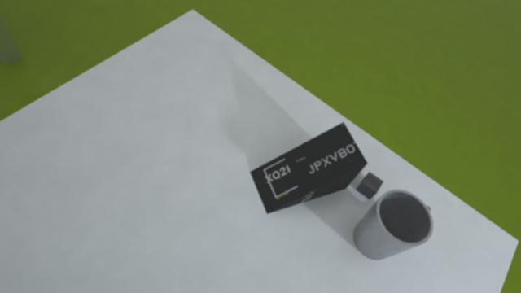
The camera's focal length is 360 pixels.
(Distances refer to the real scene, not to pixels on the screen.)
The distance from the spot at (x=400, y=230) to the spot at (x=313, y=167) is 176 mm.
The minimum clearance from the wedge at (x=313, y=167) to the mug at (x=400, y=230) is 56 mm.
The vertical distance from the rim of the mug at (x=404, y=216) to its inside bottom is 104 mm.
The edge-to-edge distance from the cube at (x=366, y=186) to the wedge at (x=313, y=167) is 19 mm.
